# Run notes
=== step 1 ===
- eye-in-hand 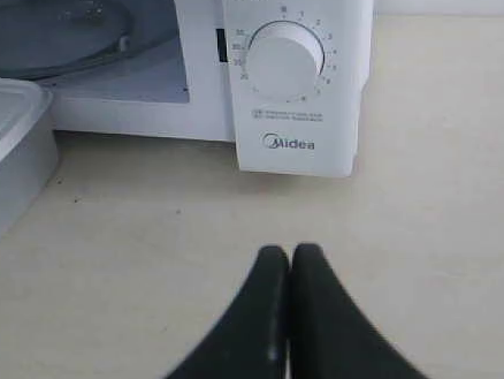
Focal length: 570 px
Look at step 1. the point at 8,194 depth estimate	38.7cm
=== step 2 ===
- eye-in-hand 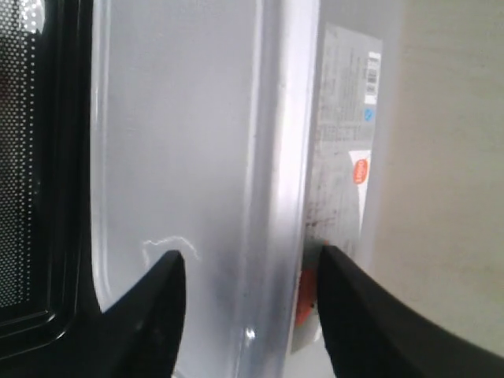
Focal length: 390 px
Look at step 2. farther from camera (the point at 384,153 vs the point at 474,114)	The point at 384,153
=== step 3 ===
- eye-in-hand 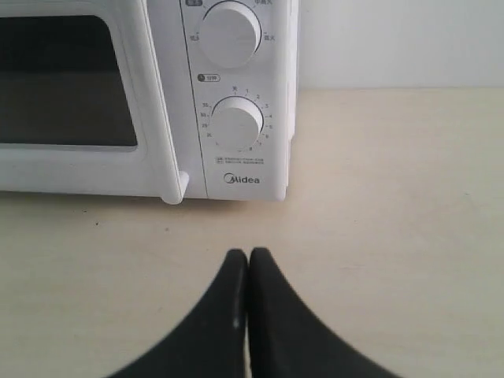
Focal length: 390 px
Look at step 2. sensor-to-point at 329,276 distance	10.3cm
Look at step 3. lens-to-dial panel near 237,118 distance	32.3cm
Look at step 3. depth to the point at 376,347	27.6cm
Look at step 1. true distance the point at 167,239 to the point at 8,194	10.8cm
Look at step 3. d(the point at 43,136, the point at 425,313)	37.7cm
